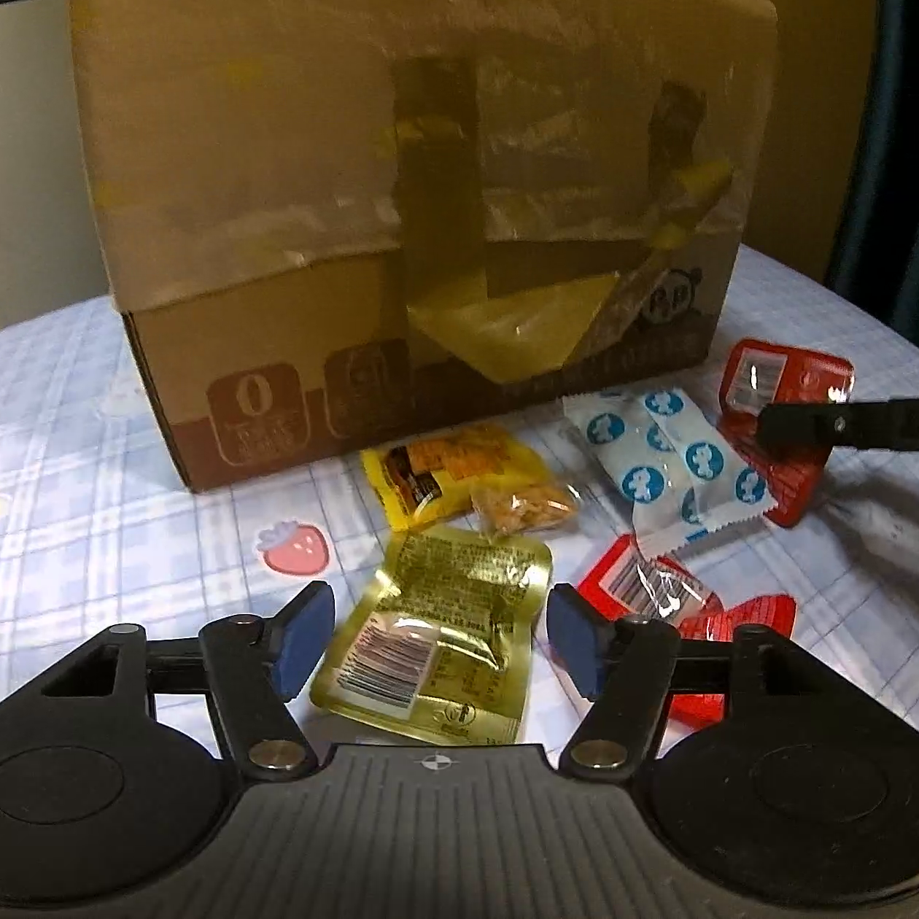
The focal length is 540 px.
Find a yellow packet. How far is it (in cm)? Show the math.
Pixel: (431, 657)
Edges: (351, 615), (530, 651)
Size in pixels = √((530 - 351)² + (651 - 615)²) = 183 px
Physical size ≈ 5.8 cm
Distance from the camera = focal length · physical size / size in pixels = 540 · 5.8 / 183 = 17.1 cm
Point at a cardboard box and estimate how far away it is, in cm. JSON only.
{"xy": [382, 206], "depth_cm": 17.0}
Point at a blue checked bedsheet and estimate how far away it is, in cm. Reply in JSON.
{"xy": [30, 516], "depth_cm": 20.5}
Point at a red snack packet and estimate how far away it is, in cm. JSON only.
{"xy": [763, 373], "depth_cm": 22.0}
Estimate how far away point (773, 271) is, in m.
0.482
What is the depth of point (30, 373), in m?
0.300
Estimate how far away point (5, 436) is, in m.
0.248
